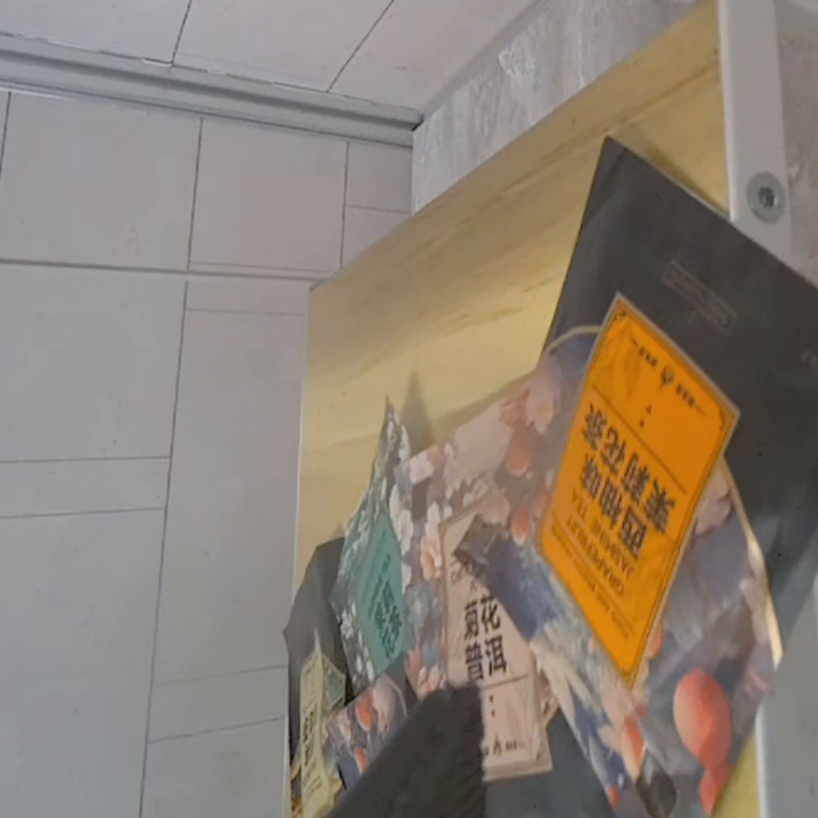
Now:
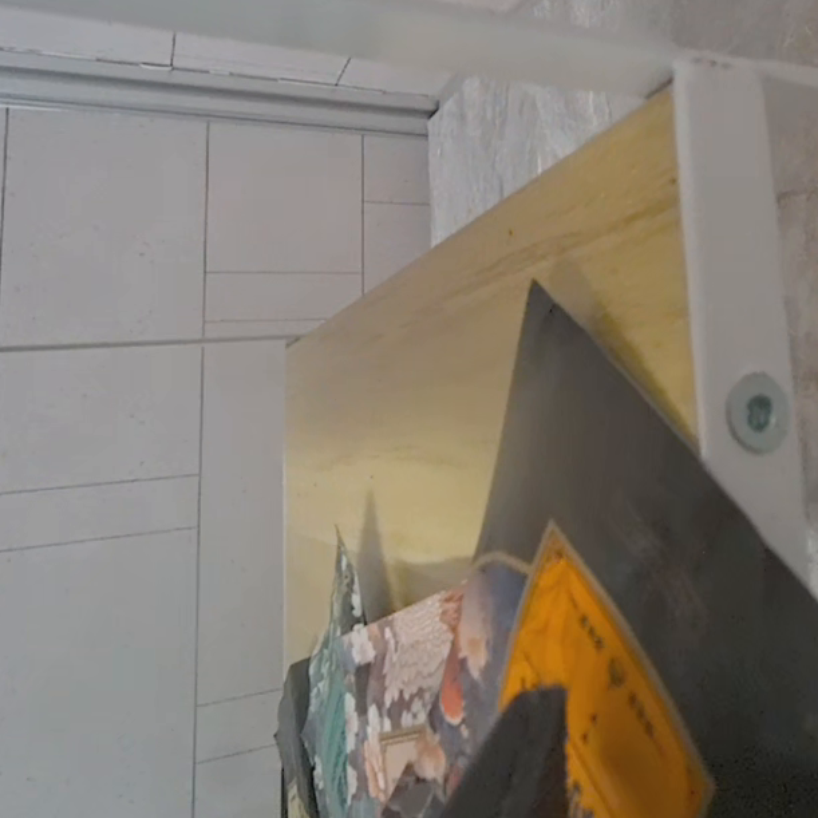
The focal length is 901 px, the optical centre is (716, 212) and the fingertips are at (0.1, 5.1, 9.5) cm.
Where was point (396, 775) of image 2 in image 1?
[455, 545]
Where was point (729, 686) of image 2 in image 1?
[751, 353]
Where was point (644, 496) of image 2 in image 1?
[690, 257]
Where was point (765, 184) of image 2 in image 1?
[776, 59]
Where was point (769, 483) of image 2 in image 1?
[774, 240]
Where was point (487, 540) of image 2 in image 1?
[559, 326]
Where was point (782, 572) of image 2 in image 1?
[792, 276]
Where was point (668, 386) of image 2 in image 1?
[707, 185]
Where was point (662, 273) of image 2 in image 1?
[703, 114]
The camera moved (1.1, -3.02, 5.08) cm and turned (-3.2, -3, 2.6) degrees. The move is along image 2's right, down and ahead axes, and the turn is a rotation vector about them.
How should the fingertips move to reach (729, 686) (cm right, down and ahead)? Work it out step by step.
Match in image 1: (751, 353)
Lens distortion: small
Without the rotation = (751, 353) rotated by (3.2, 3, -2.6) degrees = (803, 299)
Disparity in y = 299 − 686 = -387 px
Pixels from centre = 299 − 212 = 87 px
Depth = (focal length × move down − pixels from centre × move ahead) ÷ disparity = (901 × (-3.02) − 87 × 5.08) ÷ (-387) = (-2721.02 − 441.96) ÷ (-387) = -3162.98 ÷ (-387) = 8.2 cm
Right of the camera ≈ 0.1 cm
Down from the camera ≈ 4.0 cm
From the fingertips = (right, down, depth) − fingertips = (0.1, 4.0, 8.2) − (0.1, 5.1, 9.5) = (0.0, -1.1, -1.3) cm
If I closed now, would that point be between the fingertips? maybe
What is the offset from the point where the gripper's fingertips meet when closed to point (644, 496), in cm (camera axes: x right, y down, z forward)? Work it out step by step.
Match in image 1: (690, 257)
Lens distortion: small
Without the rotation = (690, 257) rotated by (3.2, 3, -2.6) degrees = (738, 207)
Disparity in y = 207 − 496 = -289 px
Pixels from centre = 207 − 212 = -5 px
Depth = (focal length × move down − pixels from centre × move ahead) ÷ disparity = (901 × (-3.02) − (-5) × 5.08) ÷ (-289) = (-2721.02 − (-25.4)) ÷ (-289) = -2695.62 ÷ (-289) = 9.3 cm
Right of the camera ≈ -0.7 cm
Down from the camera ≈ 2.7 cm
From the fingertips = (right, down, depth) − fingertips = (-0.7, 2.7, 9.3) − (0.1, 5.1, 9.5) = (-0.8, -2.4, -0.2) cm
If I closed now, would that point be between the fingertips? no
